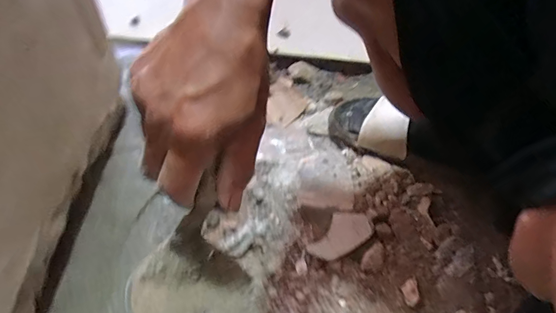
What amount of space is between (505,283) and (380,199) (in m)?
0.195

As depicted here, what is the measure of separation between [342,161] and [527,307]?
0.315 meters

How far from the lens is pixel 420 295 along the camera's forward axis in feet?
1.611

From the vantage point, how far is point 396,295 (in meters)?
0.495

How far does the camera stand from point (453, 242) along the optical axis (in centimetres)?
53.0

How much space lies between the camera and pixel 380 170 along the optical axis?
0.612 m

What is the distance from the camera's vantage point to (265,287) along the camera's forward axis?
50.2cm

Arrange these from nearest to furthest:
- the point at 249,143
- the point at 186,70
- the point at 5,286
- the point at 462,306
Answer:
the point at 186,70 < the point at 249,143 < the point at 5,286 < the point at 462,306

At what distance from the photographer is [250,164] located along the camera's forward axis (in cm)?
23.5

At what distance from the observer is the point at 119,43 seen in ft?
2.280

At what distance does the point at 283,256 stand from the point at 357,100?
30.4 centimetres

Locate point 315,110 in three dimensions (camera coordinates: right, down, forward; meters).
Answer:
(0.068, -0.083, 0.677)

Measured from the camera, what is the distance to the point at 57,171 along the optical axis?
422mm

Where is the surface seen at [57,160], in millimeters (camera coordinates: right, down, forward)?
(-248, 4, 420)

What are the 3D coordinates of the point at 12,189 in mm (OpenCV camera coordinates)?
(-259, 33, 366)

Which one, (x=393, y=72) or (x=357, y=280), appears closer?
(x=393, y=72)

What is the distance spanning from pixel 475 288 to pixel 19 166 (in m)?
0.558

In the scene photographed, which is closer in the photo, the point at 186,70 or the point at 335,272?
the point at 186,70

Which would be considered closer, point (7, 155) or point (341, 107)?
point (7, 155)

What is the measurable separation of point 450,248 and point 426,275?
0.179ft

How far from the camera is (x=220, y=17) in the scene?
0.684 feet

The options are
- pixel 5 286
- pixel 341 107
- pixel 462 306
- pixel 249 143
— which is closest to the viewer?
pixel 249 143
